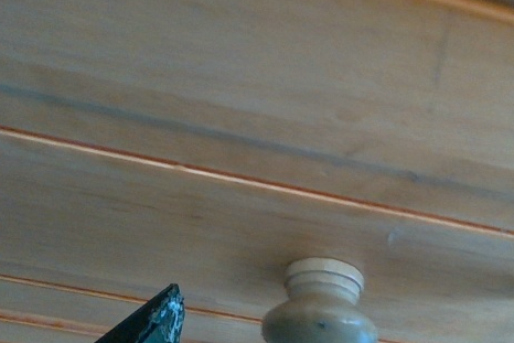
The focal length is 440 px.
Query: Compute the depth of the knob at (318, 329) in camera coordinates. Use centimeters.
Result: 8.5 centimeters
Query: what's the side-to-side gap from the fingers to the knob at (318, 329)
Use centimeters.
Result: 0.8 centimeters to the left
